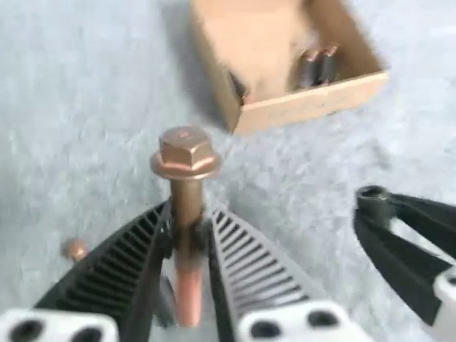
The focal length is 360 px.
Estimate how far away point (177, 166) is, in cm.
10.6
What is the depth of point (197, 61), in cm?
35.6
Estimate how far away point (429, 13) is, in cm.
39.7
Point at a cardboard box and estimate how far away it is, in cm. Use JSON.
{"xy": [256, 19], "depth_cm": 37.6}
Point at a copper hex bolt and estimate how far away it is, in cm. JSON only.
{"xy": [186, 159], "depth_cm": 10.5}
